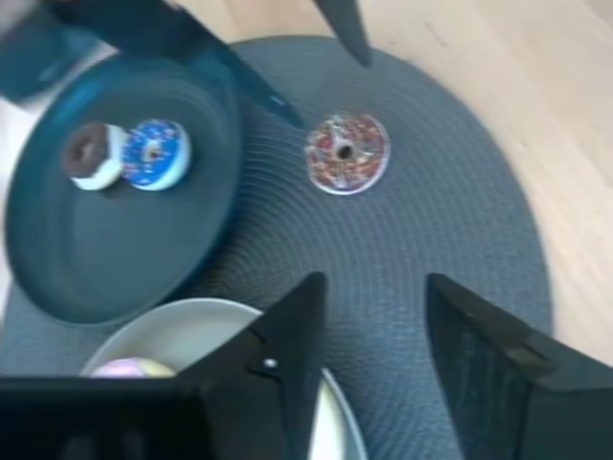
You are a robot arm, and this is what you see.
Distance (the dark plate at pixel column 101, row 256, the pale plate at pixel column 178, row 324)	9.2 cm.
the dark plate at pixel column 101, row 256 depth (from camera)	30.3 cm.
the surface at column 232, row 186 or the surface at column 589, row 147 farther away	The surface at column 232, row 186.
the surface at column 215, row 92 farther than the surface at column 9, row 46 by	13.4 cm.
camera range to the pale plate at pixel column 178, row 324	25.3 cm.
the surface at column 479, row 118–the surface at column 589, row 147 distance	5.7 cm.
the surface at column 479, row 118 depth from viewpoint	22.2 cm.
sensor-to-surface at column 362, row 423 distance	20.8 cm.
